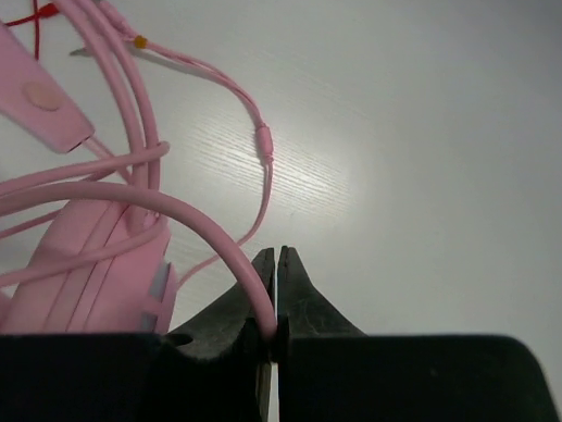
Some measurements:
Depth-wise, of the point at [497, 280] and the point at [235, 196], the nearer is the point at [235, 196].
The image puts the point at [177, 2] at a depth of 39.2 centimetres.
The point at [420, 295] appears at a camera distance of 44.6 centimetres.
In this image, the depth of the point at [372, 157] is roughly 44.2 centimetres.
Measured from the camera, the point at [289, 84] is 42.0 centimetres away.
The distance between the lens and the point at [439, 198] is 46.3 centimetres.
